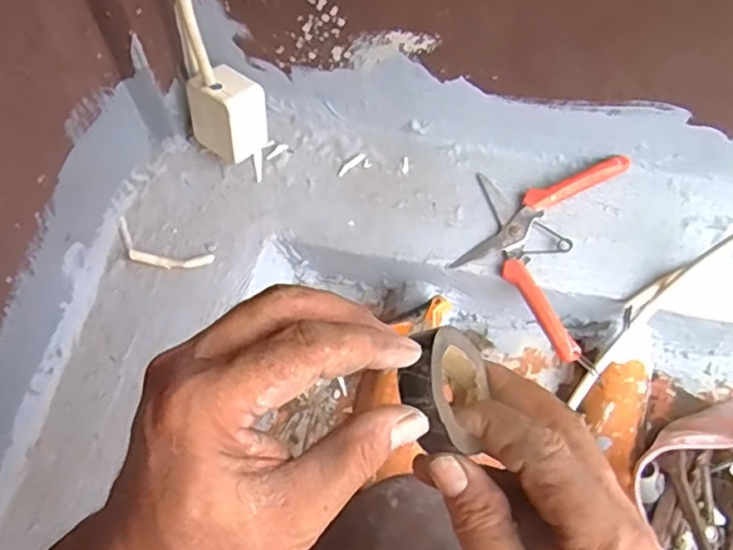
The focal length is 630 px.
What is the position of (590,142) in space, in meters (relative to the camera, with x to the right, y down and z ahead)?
(0.198, -0.117, 0.558)

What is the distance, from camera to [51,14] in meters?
0.44

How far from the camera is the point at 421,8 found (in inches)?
19.12

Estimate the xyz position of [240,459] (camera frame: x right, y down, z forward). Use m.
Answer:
(-0.045, 0.066, 0.227)

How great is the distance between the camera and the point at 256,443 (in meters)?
0.23

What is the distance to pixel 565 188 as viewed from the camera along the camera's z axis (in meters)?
0.55

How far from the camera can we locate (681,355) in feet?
1.91

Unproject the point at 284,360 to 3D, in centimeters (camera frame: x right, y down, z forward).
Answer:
(-3.0, 3.1, 22.9)

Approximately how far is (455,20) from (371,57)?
0.08m

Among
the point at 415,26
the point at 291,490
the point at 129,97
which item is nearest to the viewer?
the point at 291,490

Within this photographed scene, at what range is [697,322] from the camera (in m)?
0.54

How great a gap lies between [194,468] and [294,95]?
0.44 meters

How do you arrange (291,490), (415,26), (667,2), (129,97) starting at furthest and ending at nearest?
(129,97) > (415,26) > (667,2) > (291,490)

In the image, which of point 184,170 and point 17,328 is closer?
point 17,328

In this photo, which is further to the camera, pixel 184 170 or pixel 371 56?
pixel 184 170

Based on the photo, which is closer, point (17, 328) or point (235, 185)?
point (17, 328)

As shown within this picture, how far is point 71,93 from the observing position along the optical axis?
1.568 ft

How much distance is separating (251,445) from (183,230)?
37.9 cm

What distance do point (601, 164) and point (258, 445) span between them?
0.43m

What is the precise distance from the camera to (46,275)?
49.3cm

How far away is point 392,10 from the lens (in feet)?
1.61

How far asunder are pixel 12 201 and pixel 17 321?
9.1 centimetres

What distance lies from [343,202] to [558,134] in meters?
0.20
